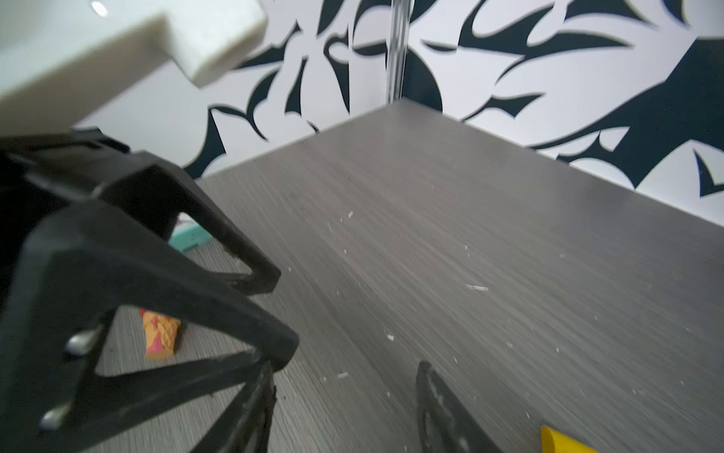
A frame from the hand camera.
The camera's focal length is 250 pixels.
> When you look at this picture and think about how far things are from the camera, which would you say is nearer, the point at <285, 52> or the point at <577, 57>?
the point at <577, 57>
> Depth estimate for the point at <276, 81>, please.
52.8 centimetres
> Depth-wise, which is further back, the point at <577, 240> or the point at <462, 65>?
the point at <462, 65>
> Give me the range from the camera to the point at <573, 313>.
26.4 centimetres
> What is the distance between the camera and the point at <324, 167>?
47.5 centimetres
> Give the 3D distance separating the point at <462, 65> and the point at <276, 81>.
40.3 centimetres
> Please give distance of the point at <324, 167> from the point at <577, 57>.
45.1 centimetres
